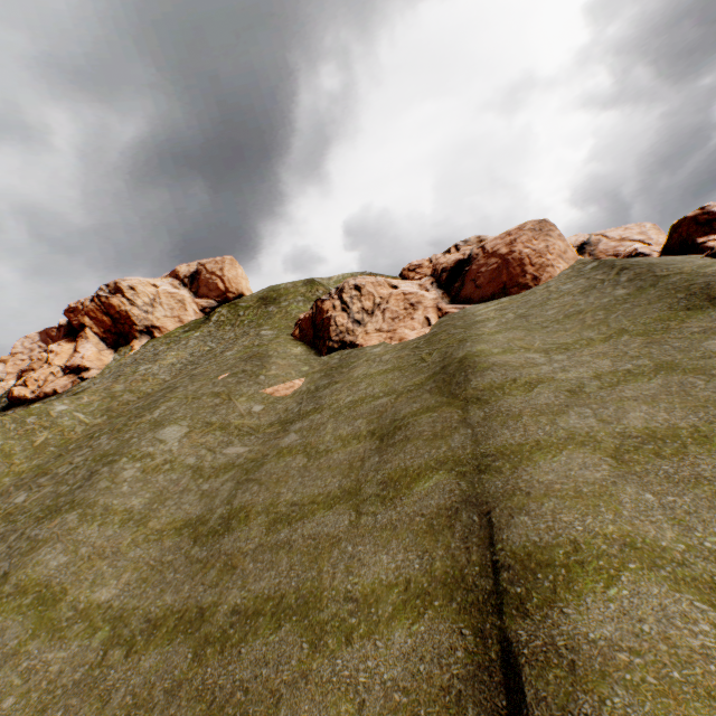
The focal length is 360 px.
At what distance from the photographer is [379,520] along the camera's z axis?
8742 mm

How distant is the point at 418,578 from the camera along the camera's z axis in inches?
265

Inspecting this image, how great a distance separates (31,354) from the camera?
5709 cm

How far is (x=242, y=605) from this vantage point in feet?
26.9

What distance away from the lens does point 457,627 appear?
18.3 feet

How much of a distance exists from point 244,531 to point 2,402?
56128 mm

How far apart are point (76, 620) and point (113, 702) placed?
3.79 metres

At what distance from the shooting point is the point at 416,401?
546 inches

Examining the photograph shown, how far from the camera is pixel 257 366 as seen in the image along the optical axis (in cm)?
2783

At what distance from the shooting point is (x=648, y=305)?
541 inches

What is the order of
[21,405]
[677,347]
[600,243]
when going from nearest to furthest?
1. [677,347]
2. [21,405]
3. [600,243]

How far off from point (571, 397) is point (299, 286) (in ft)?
153

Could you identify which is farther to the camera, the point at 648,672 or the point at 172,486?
the point at 172,486

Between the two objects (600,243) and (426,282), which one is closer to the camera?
(426,282)

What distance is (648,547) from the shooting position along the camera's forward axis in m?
5.27

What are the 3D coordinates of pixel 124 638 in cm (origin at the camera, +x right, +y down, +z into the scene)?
(-577, 693, 885)

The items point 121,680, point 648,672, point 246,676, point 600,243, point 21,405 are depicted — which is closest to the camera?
point 648,672

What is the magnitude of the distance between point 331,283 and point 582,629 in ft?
175

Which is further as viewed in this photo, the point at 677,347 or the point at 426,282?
the point at 426,282

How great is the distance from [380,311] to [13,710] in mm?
26615

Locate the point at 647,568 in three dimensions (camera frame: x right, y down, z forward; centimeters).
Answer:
(401, 292, 496)

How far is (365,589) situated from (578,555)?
393 centimetres

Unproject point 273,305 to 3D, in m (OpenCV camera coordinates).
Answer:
(-11.40, -7.02, 48.31)
